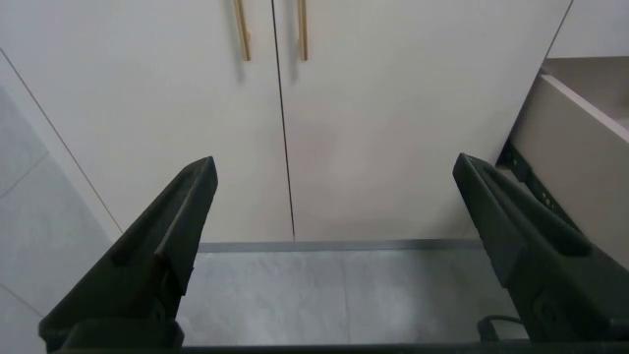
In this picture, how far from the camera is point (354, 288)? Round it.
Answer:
The depth is 76 centimetres.
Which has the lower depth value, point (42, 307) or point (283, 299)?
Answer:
Going with point (42, 307).
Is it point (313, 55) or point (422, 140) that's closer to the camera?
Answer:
Looks like point (313, 55).
